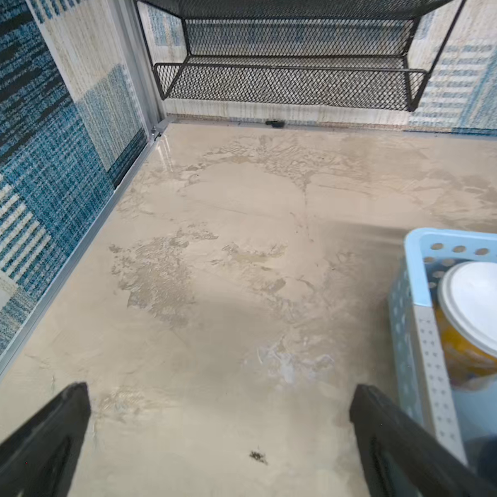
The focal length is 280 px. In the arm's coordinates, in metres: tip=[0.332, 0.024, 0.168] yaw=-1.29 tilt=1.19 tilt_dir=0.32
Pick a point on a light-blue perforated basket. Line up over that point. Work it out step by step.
Light-blue perforated basket: pixel (422, 373)
Going straight down, the gripper lands at: (244, 455)
Error right in the picture ≈ 0.106 m
Error up in the picture ≈ 0.027 m
Picture right, in the arm's axes = (cos(yaw), sin(yaw)) = (cos(-1.29), sin(-1.29)) = (0.277, -0.961)
Picture up, in the arm's axes = (-sin(yaw), cos(yaw)) = (0.961, 0.277)
Move = error right × picture right + error up × picture up = 0.106 × (0.277, -0.961) + 0.027 × (0.961, 0.277) = (0.055, -0.094) m
New position = tip + move = (0.332, 0.024) + (0.055, -0.094) = (0.387, -0.070) m
Length of the move = √(0.055² + (-0.094)²) = 0.109 m
Lined up before the move (within 0.02 m)? 0.109 ≥ 0.02, so no
